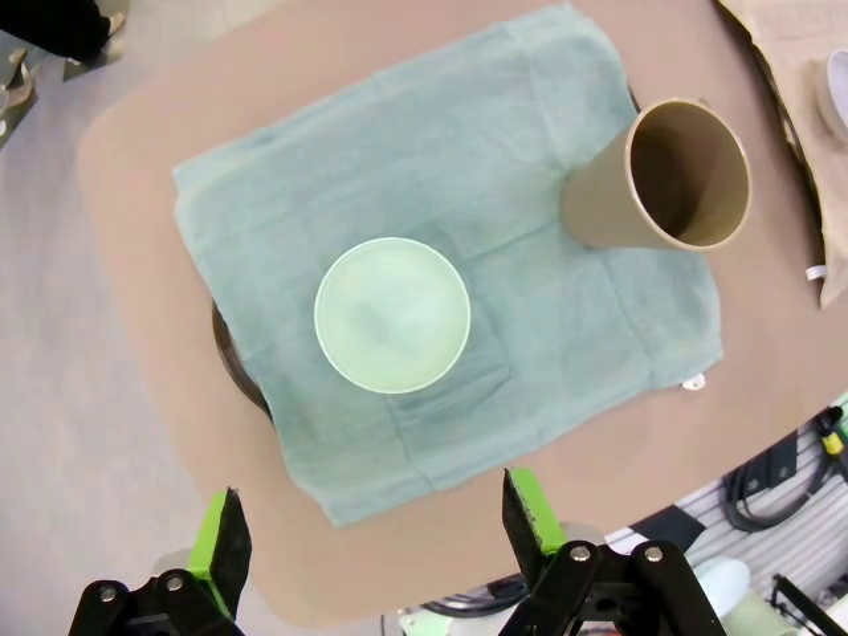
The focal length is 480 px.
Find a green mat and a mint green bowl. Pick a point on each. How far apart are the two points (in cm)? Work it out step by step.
Green mat: pixel (531, 199), depth ≈ 38.1 cm
Mint green bowl: pixel (391, 313), depth ≈ 39.3 cm
Difference in the image plane ≈ 15.0 cm
Depth difference = 39.3 - 38.1 = 1.2 cm
Distance = √(difference in the image plane² + depth difference²) = √(15.0² + 1.2²) = 15.0 cm
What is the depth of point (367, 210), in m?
0.389
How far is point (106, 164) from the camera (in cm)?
39.9
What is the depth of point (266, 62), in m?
0.382
